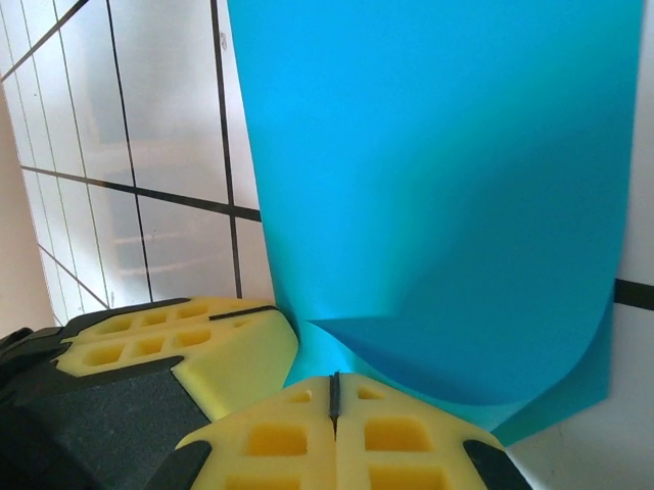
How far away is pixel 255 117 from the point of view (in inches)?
4.91

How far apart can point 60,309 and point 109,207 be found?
1.081 ft

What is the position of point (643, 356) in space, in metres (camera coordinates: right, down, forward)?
(0.051, 0.017, 0.064)

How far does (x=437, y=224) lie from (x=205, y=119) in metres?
0.101

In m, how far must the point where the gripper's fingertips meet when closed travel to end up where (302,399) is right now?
0.015

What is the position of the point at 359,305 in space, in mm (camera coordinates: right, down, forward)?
(9, 15, 109)

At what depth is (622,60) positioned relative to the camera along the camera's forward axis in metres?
0.058

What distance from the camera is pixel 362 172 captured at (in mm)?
98

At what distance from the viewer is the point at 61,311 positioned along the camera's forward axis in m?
0.500

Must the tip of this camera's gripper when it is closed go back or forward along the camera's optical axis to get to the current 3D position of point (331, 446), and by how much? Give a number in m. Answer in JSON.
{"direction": "back", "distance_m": 0.030}

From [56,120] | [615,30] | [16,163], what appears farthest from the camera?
[16,163]

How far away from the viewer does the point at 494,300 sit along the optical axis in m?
0.080

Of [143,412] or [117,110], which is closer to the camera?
[143,412]

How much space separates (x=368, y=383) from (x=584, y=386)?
39 mm

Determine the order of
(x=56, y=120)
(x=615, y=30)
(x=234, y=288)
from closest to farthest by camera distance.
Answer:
1. (x=615, y=30)
2. (x=234, y=288)
3. (x=56, y=120)

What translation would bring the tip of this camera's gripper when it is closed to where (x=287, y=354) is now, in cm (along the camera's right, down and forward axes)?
(-1.4, -0.1, 3.5)

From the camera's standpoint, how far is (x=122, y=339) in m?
0.120

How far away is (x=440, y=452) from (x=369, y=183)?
0.197ft

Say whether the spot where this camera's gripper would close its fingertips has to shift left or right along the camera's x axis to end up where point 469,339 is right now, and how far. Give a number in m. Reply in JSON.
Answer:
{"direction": "right", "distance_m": 0.029}

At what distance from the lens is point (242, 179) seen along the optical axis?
0.453ft

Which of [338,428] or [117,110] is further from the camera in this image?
[117,110]

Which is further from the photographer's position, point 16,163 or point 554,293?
point 16,163

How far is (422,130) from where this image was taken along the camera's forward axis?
0.084m

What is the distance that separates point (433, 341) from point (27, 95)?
459mm

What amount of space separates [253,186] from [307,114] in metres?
0.035

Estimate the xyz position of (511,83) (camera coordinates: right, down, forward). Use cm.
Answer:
(3.2, -2.9, 7.0)

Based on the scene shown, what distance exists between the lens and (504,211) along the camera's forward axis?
75 mm
